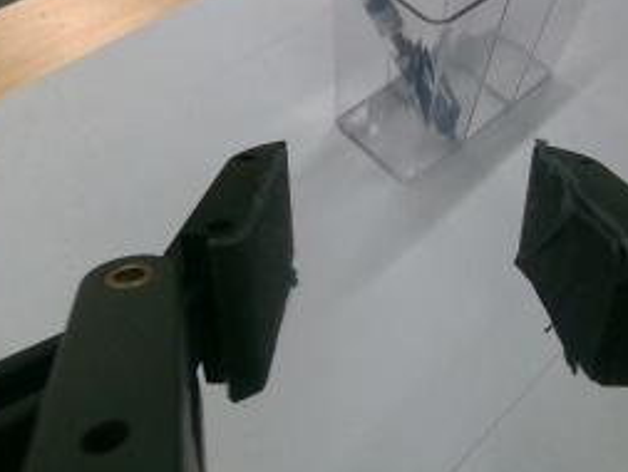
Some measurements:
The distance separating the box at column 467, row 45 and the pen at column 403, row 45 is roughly 2.6 centimetres.
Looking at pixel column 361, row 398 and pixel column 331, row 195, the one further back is pixel column 331, row 195.
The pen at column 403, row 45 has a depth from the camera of 20.7 centimetres.
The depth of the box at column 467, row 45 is 20.6 centimetres.
